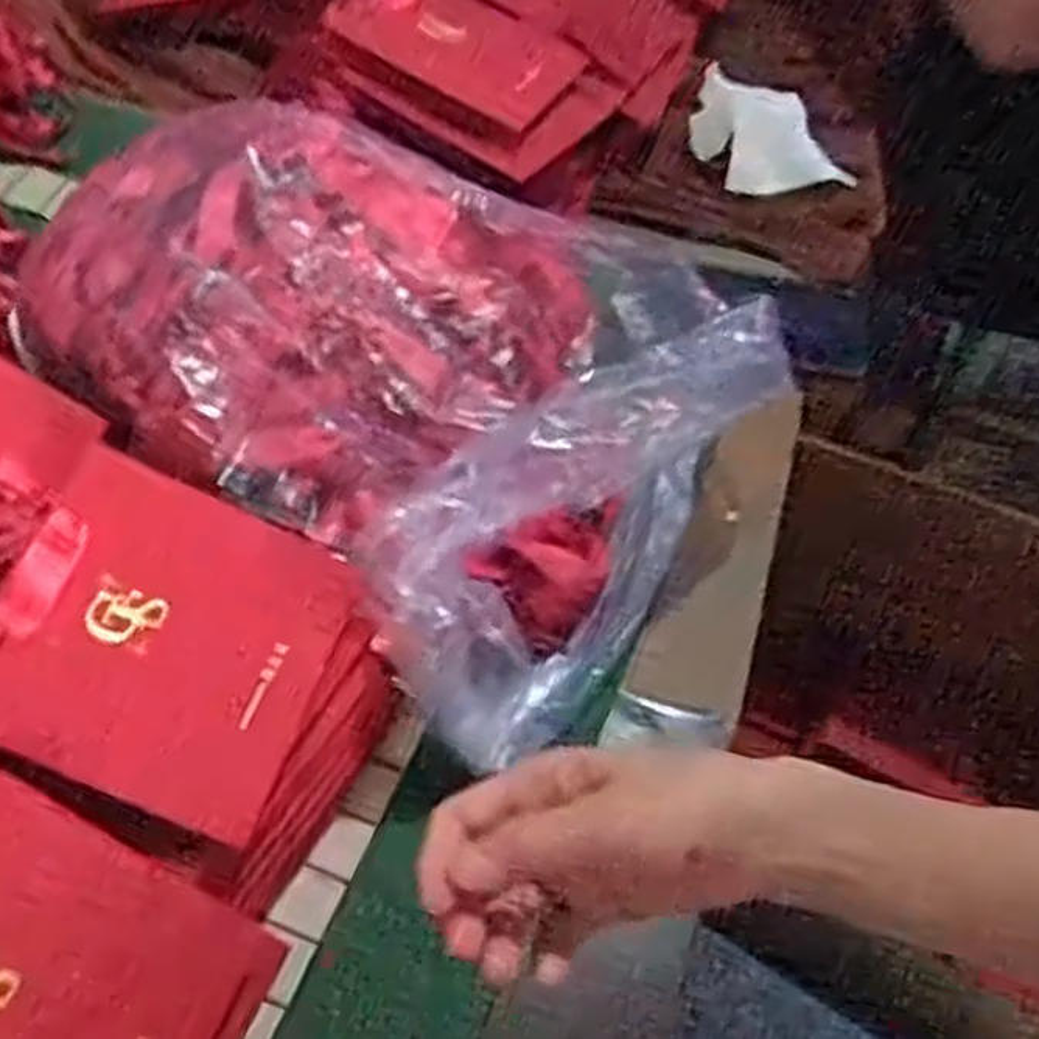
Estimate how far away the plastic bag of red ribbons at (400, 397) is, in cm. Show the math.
Edge pixels: (113, 155), (642, 634)
Physical size ≈ 38.8 cm
Apparent size = √((642 - 113)² + (634 - 155)²) = 714 px
Focal length ≈ 1190 px
Depth = focal length × physical size / apparent size = 1190 × 38.8 / 714 = 64.7 cm
